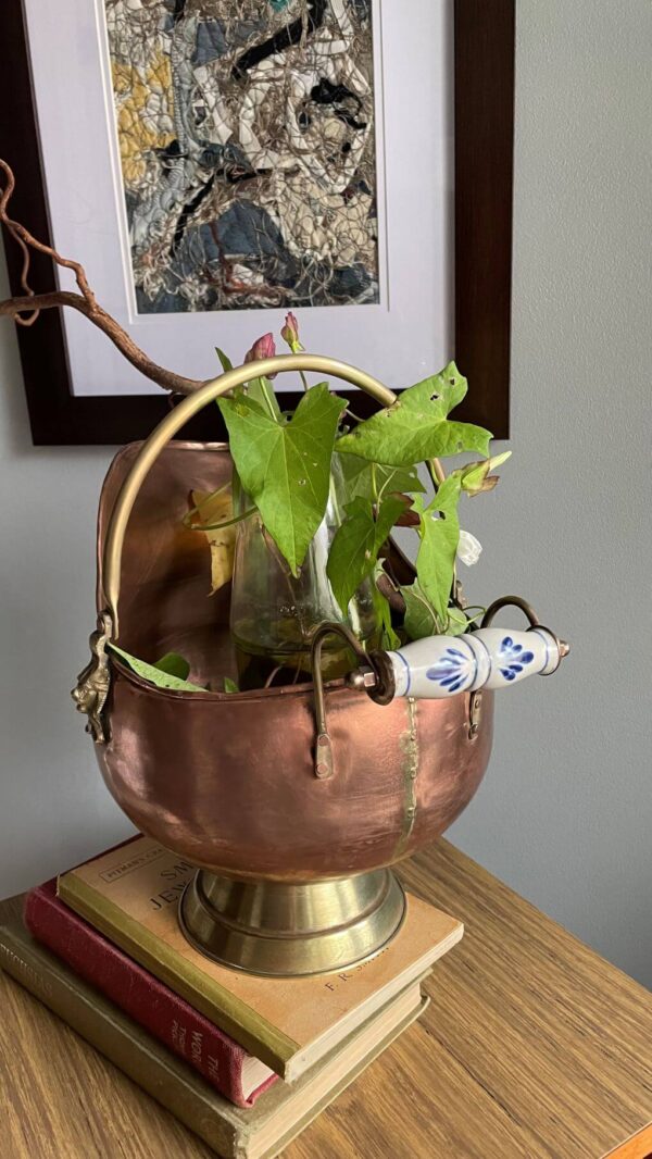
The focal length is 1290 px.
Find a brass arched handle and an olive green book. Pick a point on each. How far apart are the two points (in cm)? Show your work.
Brass arched handle: pixel (176, 425), depth ≈ 68.4 cm
Olive green book: pixel (242, 997), depth ≈ 71.3 cm
Offset in the image plane ≈ 31.5 cm
Depth offset = 71.3 - 68.4 = 2.9 cm
Straight-line distance = √(offset in the image plane² + depth offset²) = √(31.5² + 2.9²) = 31.6 cm
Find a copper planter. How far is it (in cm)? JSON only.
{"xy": [258, 739], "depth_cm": 66.0}
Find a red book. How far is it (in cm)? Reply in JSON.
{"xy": [145, 998], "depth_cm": 73.8}
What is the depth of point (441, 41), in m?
0.88
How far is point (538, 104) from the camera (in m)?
0.90
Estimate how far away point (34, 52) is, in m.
0.91
